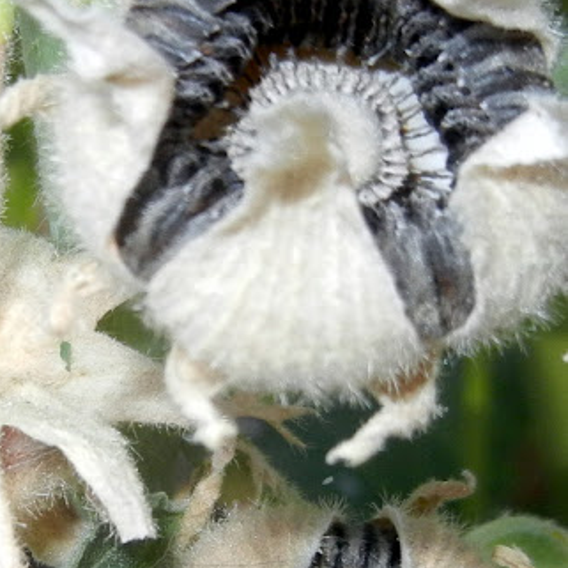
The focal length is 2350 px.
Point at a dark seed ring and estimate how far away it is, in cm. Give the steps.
Position in the image: (331, 53)
Opposite edges: (176, 96), (519, 114)
Size in pixels = √((519 − 176)² + (114 − 96)²) = 343 px
True size ≈ 1.5 cm
Distance from the camera = focal length × true size ÷ size in pixels = 2350 × 1.5 ÷ 343 = 10.3 cm
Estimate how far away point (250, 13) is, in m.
0.104
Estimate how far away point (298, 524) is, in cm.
12.3
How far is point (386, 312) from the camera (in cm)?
9.9
